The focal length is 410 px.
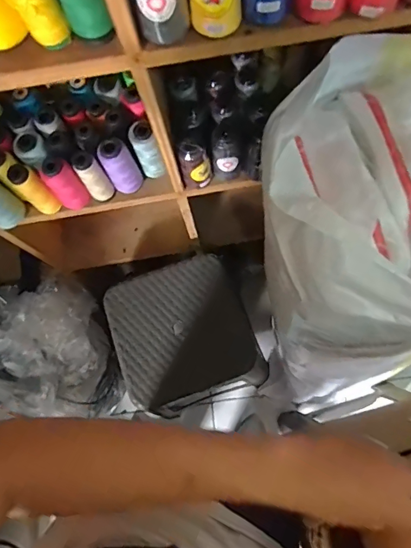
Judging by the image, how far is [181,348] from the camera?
0.869 meters

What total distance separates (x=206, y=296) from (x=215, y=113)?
1.310ft

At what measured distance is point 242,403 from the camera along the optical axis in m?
1.273

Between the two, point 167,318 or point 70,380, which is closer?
point 167,318

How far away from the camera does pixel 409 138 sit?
0.473 meters

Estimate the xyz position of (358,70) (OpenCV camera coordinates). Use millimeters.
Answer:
(192, -256, 506)

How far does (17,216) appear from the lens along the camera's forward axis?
720mm

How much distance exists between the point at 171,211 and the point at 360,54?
25.53 inches

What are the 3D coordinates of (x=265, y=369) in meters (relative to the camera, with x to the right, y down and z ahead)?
(0.186, 0.293, 1.269)

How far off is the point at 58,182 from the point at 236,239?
0.542m

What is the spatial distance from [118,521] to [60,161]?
0.476 meters

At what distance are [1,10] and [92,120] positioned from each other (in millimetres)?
266

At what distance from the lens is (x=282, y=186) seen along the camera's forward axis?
1.458 feet

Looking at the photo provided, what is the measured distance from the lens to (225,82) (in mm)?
648

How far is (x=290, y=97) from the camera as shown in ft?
1.746

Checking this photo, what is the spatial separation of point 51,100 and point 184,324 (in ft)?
1.618

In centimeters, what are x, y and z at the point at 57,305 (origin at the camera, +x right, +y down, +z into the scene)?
(-33.7, 7.1, 96.2)

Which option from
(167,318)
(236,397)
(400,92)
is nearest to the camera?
(400,92)

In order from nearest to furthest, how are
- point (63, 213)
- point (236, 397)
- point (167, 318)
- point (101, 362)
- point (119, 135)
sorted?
point (119, 135) → point (63, 213) → point (167, 318) → point (101, 362) → point (236, 397)

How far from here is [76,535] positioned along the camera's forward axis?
0.393m

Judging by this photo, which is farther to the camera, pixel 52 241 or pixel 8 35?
pixel 52 241

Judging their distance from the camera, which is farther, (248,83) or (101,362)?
(101,362)

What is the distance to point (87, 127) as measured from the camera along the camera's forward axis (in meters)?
0.648
